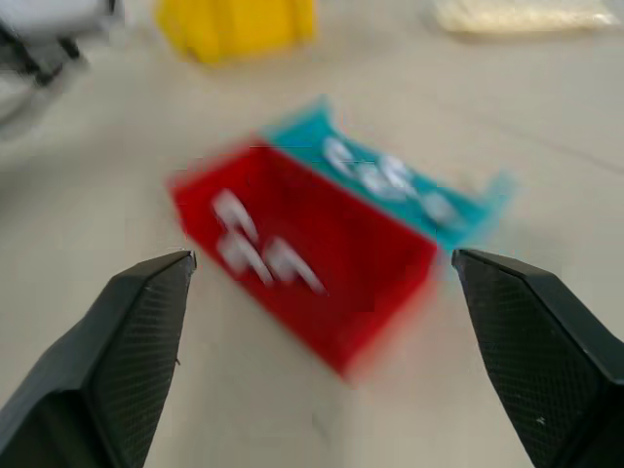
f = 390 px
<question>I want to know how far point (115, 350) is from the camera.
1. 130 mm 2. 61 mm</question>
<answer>2</answer>
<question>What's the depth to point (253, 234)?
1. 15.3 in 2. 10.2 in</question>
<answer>2</answer>
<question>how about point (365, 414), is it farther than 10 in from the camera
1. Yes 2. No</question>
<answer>2</answer>
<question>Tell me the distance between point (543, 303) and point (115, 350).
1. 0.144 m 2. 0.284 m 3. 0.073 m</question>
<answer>3</answer>
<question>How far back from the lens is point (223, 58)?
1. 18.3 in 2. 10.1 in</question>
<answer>1</answer>
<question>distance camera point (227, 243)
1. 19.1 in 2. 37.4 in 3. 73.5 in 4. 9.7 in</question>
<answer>4</answer>
